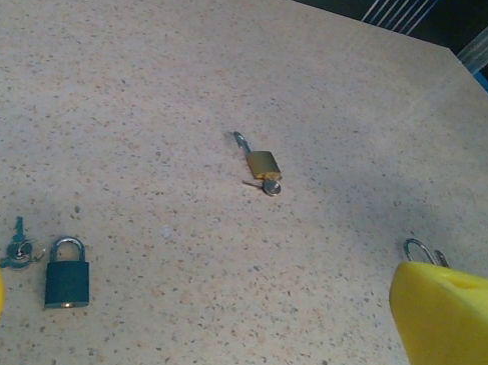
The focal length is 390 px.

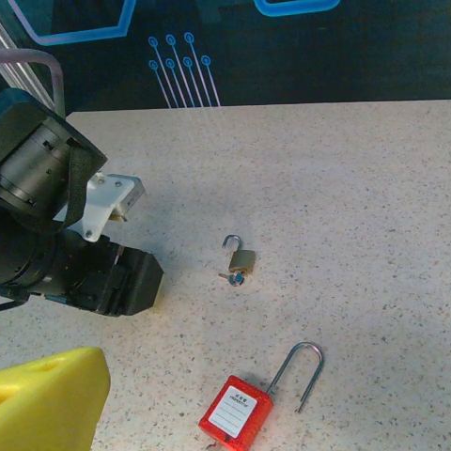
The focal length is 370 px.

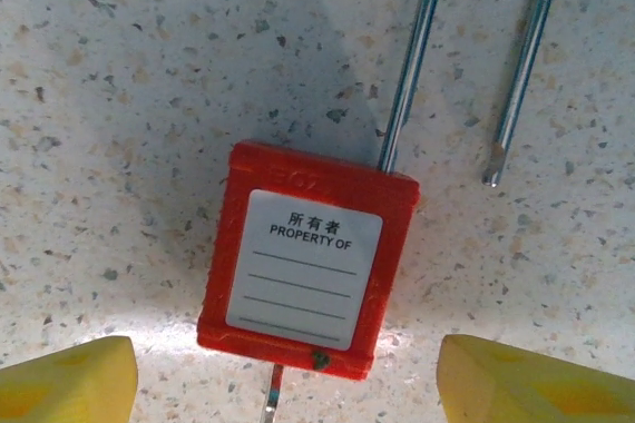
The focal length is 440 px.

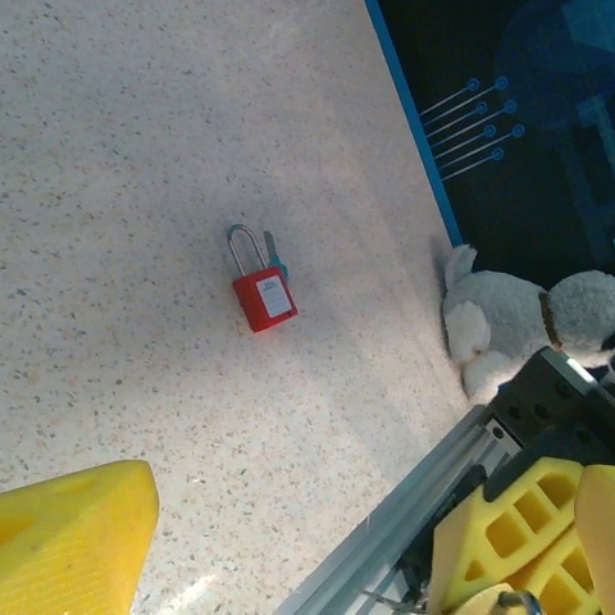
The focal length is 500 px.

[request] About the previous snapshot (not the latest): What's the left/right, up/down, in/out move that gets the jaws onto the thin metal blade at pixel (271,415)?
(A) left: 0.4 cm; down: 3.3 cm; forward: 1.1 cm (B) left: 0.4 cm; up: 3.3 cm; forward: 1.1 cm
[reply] A
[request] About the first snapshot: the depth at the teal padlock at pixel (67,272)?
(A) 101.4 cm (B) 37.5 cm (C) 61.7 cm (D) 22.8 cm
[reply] D
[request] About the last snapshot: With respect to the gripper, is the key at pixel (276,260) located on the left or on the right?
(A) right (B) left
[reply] B
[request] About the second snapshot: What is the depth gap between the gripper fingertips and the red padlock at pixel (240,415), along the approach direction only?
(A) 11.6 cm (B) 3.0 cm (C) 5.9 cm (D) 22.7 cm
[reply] A
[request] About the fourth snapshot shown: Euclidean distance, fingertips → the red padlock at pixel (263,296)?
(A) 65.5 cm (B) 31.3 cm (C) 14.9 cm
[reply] B
